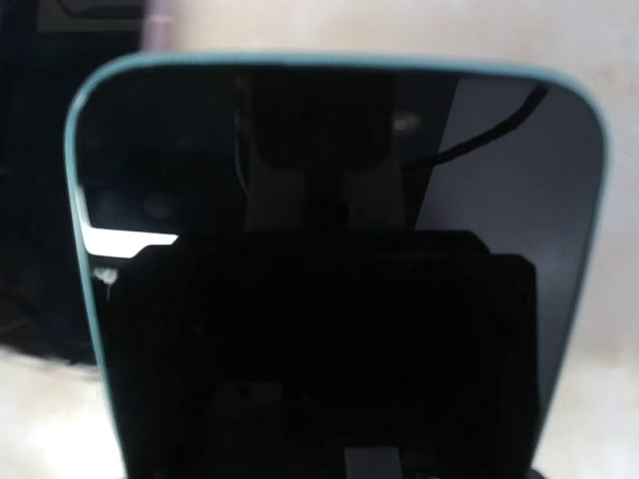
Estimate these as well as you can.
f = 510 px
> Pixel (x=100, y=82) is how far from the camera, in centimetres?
Maybe 14 centimetres.
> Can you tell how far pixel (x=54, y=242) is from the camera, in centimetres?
Around 14 centimetres.
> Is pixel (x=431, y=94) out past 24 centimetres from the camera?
no
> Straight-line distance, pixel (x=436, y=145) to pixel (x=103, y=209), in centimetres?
That's roughly 10 centimetres.
